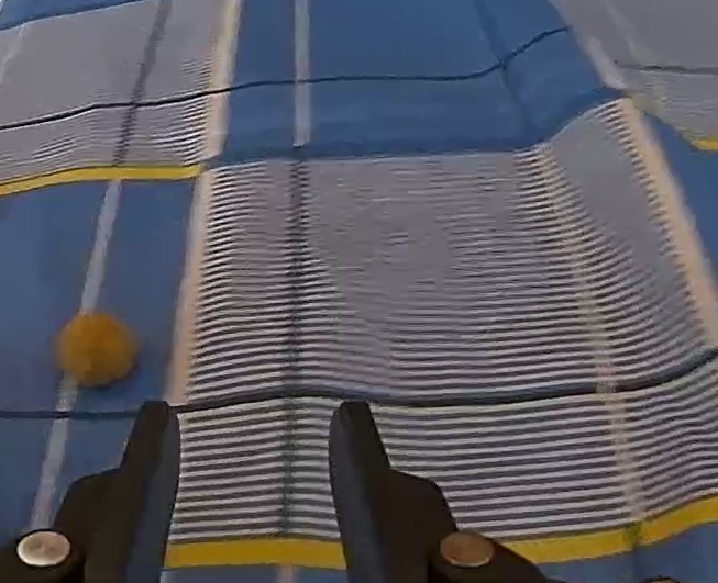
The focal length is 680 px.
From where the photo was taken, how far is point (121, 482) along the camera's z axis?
9.1 centimetres

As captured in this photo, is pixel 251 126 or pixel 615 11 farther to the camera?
pixel 615 11

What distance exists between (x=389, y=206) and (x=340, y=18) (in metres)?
0.13

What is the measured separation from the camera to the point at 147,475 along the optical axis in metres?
0.09

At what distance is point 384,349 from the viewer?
20.8 cm

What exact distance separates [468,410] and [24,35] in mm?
336

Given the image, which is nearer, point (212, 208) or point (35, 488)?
point (35, 488)

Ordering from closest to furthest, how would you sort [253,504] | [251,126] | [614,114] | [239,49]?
[253,504] → [614,114] → [251,126] → [239,49]

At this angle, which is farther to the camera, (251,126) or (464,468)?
(251,126)

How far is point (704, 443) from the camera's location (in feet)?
0.56

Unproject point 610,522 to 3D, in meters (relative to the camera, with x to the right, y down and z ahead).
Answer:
(0.070, 0.063, 0.170)

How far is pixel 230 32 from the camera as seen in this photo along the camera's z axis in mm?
322

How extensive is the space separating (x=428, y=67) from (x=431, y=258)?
10.8 centimetres

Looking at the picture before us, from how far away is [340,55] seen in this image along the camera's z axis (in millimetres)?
302

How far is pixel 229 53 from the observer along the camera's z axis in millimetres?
312

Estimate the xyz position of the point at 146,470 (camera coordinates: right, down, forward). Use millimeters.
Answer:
(-31, 27, 94)

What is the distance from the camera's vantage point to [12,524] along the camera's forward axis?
0.18 metres

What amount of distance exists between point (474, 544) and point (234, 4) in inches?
12.77

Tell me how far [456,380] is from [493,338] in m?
0.02

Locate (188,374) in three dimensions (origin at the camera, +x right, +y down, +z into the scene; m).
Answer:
(-0.053, 0.027, 0.206)

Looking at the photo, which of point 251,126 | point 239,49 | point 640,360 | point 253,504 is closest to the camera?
point 253,504

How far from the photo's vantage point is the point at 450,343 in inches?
8.23

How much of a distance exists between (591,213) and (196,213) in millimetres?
146
